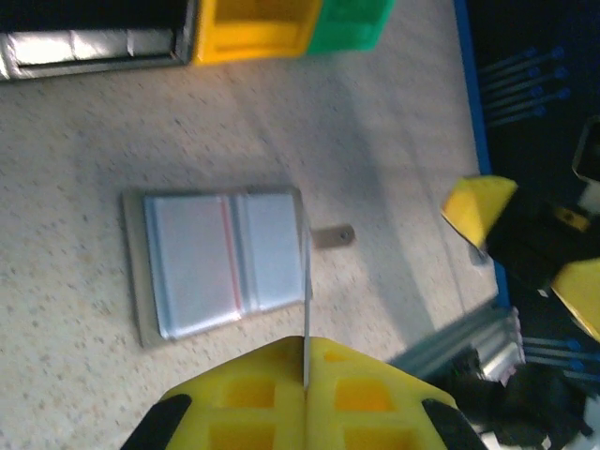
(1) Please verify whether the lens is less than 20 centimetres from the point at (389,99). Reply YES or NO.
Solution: NO
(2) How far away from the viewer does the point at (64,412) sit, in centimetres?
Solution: ~20.6 centimetres
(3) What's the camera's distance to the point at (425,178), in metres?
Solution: ~0.522 metres
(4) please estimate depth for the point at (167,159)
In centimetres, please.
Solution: ~26.5 centimetres
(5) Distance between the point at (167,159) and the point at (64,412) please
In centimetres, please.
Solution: ~17.0 centimetres
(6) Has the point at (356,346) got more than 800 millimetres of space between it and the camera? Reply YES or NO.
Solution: NO
